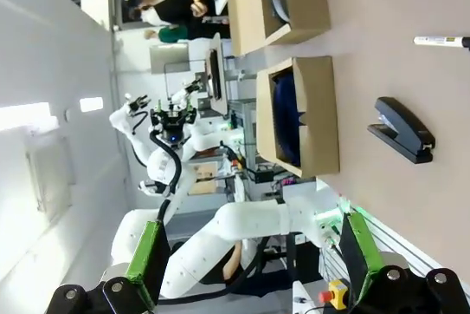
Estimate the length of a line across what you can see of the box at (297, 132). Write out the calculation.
Physical size ≈ 24.1 cm
Edges: (294, 58), (299, 175)
Size in the image = √((299 − 294)² + (175 − 58)²) = 117 px
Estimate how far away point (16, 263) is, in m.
1.708
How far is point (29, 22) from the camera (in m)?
2.293
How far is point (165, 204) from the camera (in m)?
1.018
